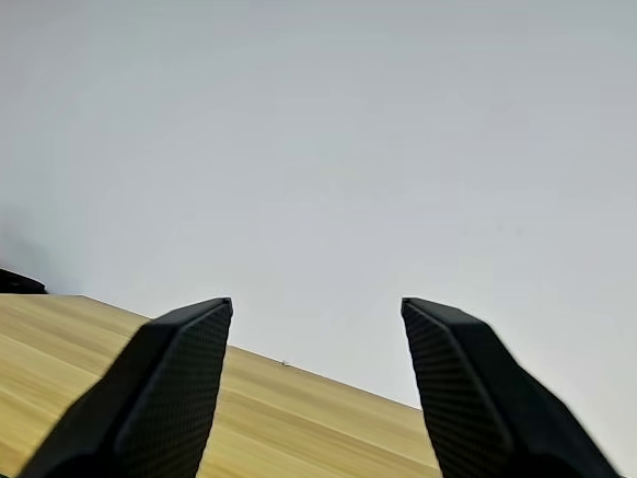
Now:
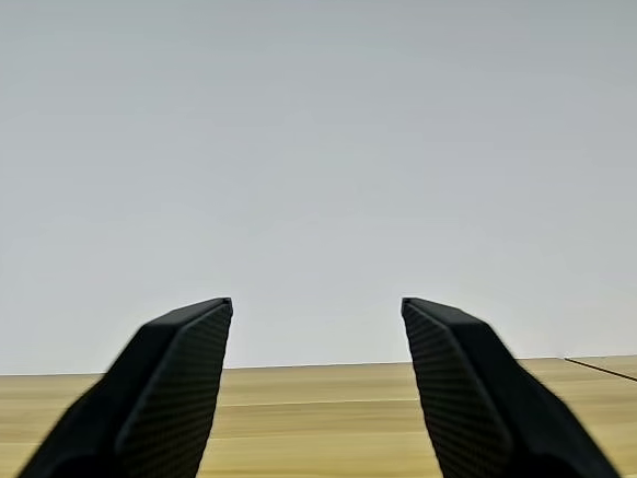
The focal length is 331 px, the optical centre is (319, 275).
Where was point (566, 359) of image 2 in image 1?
out of view
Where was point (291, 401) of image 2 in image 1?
[366, 448]
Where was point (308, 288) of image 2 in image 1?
hidden
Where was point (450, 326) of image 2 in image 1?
on the gripper
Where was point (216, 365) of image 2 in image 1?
on the gripper
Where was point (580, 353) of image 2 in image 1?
out of view
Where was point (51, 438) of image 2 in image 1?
on the gripper
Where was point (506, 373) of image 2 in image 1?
on the gripper
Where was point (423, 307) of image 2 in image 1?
on the gripper
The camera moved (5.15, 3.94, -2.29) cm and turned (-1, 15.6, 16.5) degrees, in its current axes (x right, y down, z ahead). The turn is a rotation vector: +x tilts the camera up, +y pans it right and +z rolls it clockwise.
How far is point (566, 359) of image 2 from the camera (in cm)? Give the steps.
Match in image 1: out of view, so can't triangulate
Estimated depth ≈ 71.4 cm
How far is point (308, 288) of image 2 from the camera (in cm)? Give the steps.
Match in image 1: hidden, so can't triangulate
Estimated depth ≈ 70.6 cm
